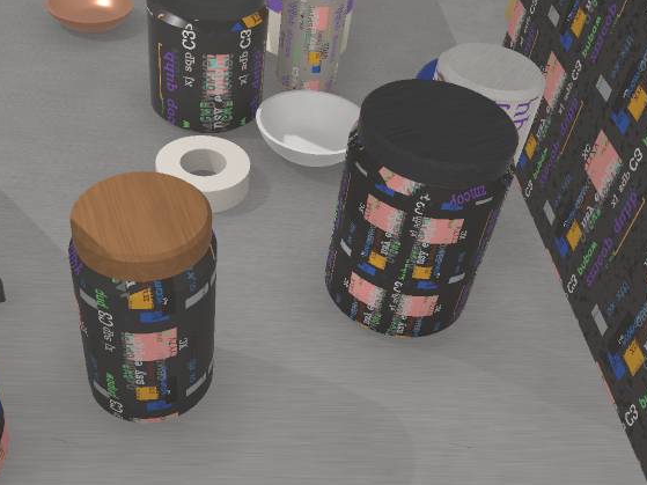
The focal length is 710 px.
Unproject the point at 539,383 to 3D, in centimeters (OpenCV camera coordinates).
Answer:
(12.4, 8.1, 40.8)

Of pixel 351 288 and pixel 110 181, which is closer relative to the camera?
pixel 110 181

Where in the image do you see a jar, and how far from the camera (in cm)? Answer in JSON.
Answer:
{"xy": [145, 293], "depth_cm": 29.1}

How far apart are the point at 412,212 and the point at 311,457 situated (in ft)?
0.433

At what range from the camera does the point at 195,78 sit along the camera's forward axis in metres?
0.512

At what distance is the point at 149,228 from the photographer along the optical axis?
0.961 ft

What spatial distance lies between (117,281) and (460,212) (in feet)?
0.546

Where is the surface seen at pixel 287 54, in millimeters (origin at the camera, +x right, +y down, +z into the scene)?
(-30, -156, 589)

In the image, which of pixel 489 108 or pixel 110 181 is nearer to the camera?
pixel 110 181

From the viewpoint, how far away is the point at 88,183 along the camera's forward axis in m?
0.489

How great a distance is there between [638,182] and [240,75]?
414 mm

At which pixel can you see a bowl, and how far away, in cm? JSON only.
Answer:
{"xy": [89, 7], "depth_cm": 67.1}

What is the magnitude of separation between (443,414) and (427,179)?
131 mm

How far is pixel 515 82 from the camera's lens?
0.415 metres

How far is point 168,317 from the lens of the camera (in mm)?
304

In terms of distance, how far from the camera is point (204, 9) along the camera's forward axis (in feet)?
1.577

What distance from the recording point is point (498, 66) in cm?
42.7

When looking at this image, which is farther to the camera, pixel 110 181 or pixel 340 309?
pixel 340 309

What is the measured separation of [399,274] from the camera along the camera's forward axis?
0.381 m
